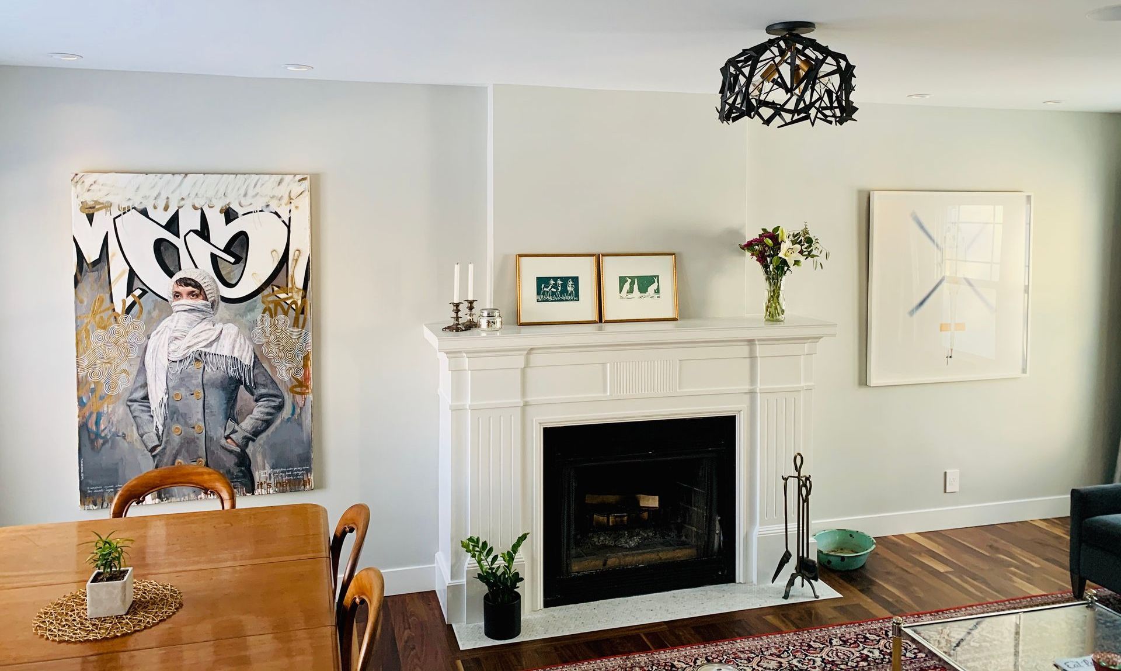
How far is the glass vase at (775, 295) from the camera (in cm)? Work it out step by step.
Edge pixels: (774, 274), (774, 321)
Actual size ~ 22.6 cm
Size in pixels = 321 - 274 = 47 px
Focal length ~ 860 px
Distance from the camera = focal length * actual size / size in pixels = 860 * 22.6 / 47 = 413.5 cm
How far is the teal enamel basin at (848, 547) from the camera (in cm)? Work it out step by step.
Edge pixels: (817, 548), (875, 548)
Actual size ~ 30.0 cm
Size in pixels = 875 - 817 = 58 px
Distance from the camera = focal length * actual size / size in pixels = 860 * 30.0 / 58 = 444.8 cm
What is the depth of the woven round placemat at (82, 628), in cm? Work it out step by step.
Edge pixels: (32, 625), (182, 599)
Actual size ~ 35.6 cm
Size in pixels = sqrt((182 - 32)**2 + (625 - 599)**2) = 152 px
Distance from the camera = focal length * actual size / size in pixels = 860 * 35.6 / 152 = 201.4 cm
